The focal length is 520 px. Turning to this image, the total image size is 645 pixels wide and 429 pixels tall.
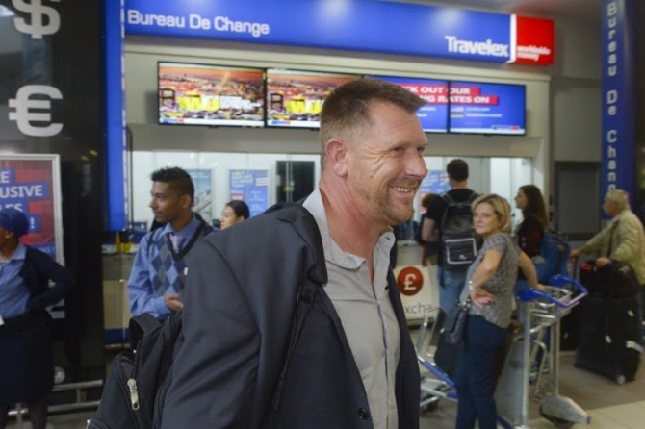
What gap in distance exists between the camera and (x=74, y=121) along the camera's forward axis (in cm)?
414

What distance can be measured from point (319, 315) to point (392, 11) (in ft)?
21.4

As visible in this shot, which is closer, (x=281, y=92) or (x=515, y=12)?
(x=281, y=92)

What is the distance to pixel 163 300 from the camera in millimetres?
2719

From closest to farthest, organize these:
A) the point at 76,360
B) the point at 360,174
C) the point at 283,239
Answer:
1. the point at 283,239
2. the point at 360,174
3. the point at 76,360

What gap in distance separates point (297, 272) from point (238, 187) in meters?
5.64

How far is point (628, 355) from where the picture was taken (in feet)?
15.8

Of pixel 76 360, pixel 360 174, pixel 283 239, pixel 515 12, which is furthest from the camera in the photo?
pixel 515 12

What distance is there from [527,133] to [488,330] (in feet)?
18.3

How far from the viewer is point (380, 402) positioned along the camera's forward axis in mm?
1198

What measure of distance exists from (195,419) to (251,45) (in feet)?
19.9

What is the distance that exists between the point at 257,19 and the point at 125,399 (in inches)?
231

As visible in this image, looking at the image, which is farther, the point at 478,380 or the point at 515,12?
the point at 515,12

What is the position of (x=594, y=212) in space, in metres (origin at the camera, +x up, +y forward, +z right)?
(0.04, 8.34, 4.43)

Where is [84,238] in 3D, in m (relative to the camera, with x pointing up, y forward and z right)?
(-0.19, 4.22, -1.94)

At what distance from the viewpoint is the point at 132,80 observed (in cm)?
608

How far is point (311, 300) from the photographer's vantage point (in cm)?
103

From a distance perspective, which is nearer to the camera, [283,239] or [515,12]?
[283,239]

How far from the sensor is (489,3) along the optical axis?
24.3ft

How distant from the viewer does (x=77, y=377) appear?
4302mm

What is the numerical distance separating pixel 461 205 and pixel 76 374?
11.6 feet

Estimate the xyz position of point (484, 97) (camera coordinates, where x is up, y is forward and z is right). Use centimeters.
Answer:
(167, 732, 231)

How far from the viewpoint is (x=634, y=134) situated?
20.5ft
